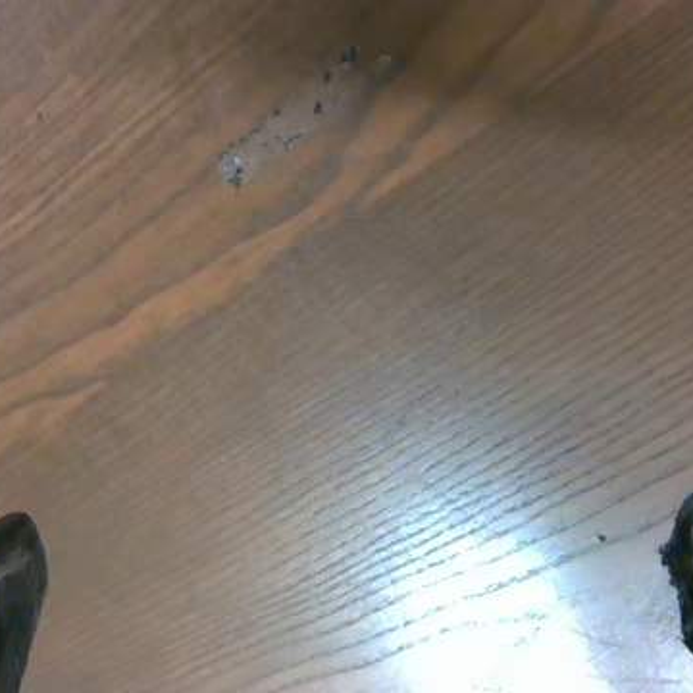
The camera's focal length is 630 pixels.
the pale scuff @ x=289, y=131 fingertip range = 19.8 cm
